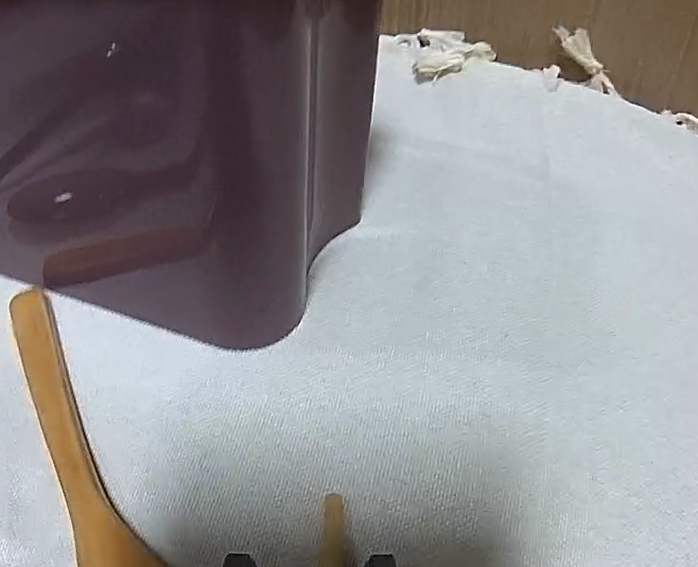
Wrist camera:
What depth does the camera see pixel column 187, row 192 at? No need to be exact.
12 cm
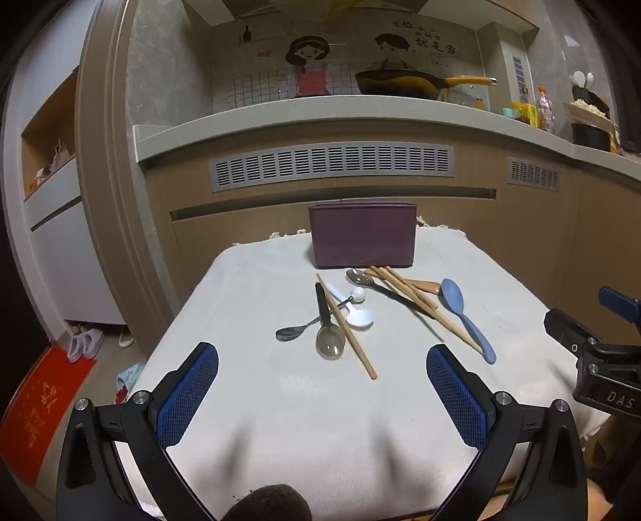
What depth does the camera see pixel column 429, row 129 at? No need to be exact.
47 cm
